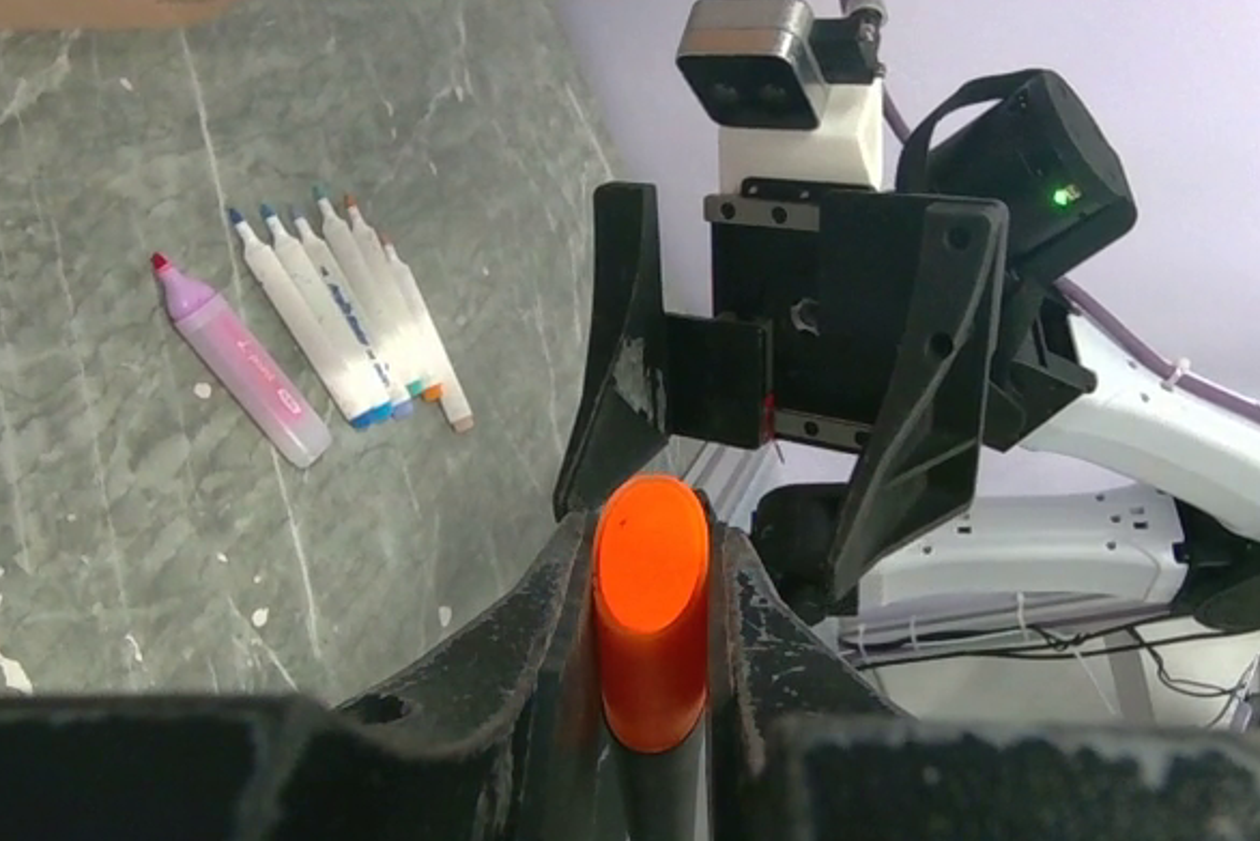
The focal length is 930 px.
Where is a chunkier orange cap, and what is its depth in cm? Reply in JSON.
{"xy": [650, 528], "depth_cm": 12.0}
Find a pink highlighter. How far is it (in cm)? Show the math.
Position in the image: (207, 323)
Edges: (153, 257), (318, 457)
Apparent span = sqrt((318 - 153)**2 + (457 - 257)**2) = 259 px
Actual span ~ 10.3 cm
Depth = focal length * actual span / apparent span = 930 * 10.3 / 259 = 37.0 cm
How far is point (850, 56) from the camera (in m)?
0.29
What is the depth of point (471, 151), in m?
0.59
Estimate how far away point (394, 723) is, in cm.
6.6
